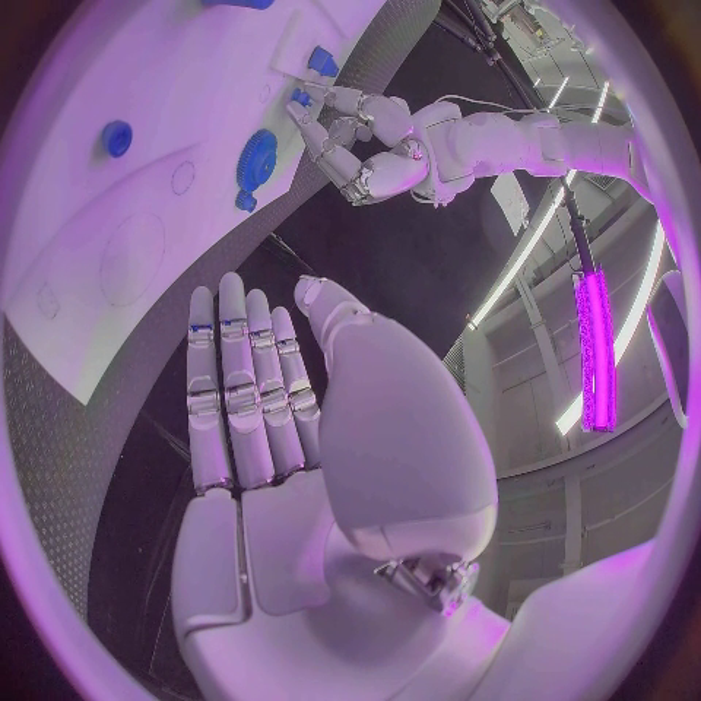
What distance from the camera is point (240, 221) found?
22.0 cm

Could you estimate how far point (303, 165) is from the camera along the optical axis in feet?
0.989

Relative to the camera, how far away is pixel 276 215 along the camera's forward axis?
1.103ft

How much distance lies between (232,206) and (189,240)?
69mm

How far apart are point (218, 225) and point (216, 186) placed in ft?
0.154

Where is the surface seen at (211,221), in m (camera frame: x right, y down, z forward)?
(-0.139, -0.108, 0.163)

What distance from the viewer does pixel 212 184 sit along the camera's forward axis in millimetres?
133

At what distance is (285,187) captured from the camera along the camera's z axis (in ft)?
0.961

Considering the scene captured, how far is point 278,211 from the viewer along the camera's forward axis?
12.97 inches

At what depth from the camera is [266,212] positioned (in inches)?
11.30

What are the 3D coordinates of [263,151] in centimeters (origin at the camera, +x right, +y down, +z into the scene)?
(-8.2, -16.4, 15.4)

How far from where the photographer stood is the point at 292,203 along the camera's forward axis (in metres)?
0.375

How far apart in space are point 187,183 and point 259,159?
8.1 cm

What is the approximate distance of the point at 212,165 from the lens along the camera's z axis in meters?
0.119

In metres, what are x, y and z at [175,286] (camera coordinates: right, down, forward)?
(-0.183, -0.054, 0.165)

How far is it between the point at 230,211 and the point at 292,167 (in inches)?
5.76
